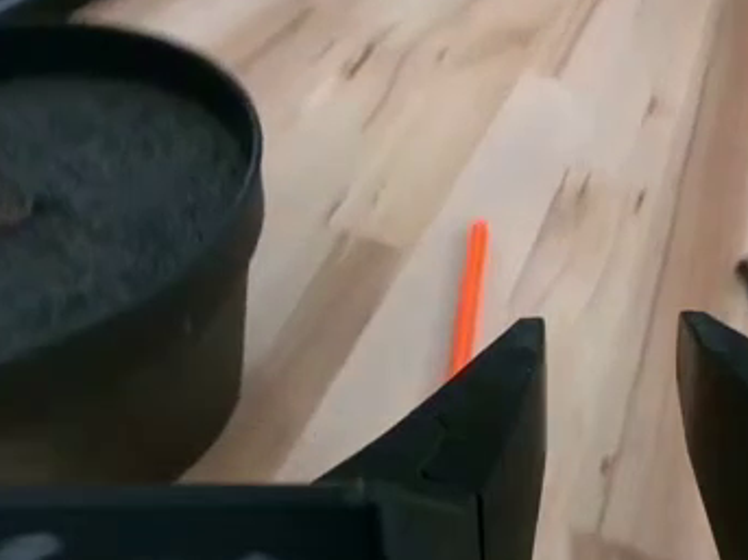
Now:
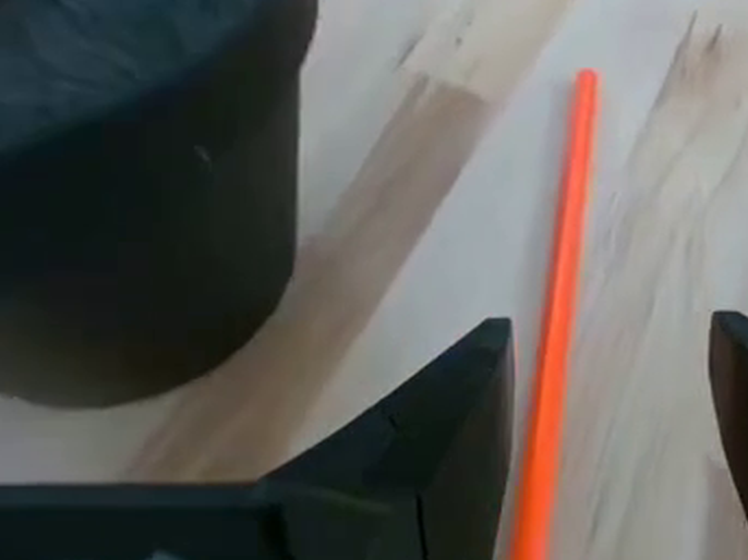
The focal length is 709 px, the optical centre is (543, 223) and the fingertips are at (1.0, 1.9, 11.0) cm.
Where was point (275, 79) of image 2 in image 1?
[238, 266]
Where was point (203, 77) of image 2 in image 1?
[194, 274]
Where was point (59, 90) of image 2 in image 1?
[87, 283]
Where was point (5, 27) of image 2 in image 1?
[43, 239]
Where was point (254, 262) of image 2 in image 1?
[213, 390]
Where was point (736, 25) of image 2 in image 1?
[600, 176]
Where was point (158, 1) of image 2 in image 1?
[152, 213]
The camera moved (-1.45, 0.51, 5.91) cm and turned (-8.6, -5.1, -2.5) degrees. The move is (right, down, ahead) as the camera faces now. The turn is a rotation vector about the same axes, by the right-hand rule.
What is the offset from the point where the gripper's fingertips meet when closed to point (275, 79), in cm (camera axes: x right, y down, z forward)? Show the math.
Match in image 1: (238, 266)
Lens distortion: small
Corrected for the turn = (238, 266) rotated by (8.6, 5.1, 2.5) degrees = (310, 148)
Shift in y = 148 − 79 = 69 px
Pixels from centre = 148 − 223 = -75 px
Depth = (focal length × move down − pixels from centre × move ahead) / shift = (709 × 0.51 − (-75) × 5.91) / 69 = (361.59 − (-443.25)) / 69 = 804.84 / 69 = 11.7 cm
Right of the camera = (x − centre x) × depth / focal length = (275 − 543) × 11.7 / 709 = -4.4 cm
Down from the camera = (y − centre y) × depth / focal length = (79 − 223) × 11.7 / 709 = -2.4 cm
Offset = (right, down, depth) − fingertips = (-4.4, -2.4, 11.7) − (1.0, 1.9, 11.0) = (-5.4, -4.3, 0.7) cm
Between the fingers? no
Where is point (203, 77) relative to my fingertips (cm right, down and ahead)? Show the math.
Match in image 1: (194, 274)
Lens distortion: small
Corrected for the turn = (194, 274) rotated by (8.6, 5.1, 2.5) degrees = (269, 154)
Shift in y = 154 − 77 = 77 px
Pixels from centre = 154 − 223 = -69 px
Depth = (focal length × move down − pixels from centre × move ahead) / shift = (709 × 0.51 − (-69) × 5.91) / 77 = (361.59 − (-407.79)) / 77 = 769.38 / 77 = 10.0 cm
Right of the camera = (x − centre x) × depth / focal length = (203 − 543) × 10.0 / 709 = -4.8 cm
Down from the camera = (y − centre y) × depth / focal length = (77 − 223) × 10.0 / 709 = -2.1 cm
Offset = (right, down, depth) − fingertips = (-4.8, -2.1, 10.0) − (1.0, 1.9, 11.0) = (-5.8, -4.0, -1.0) cm
Between the fingers? no
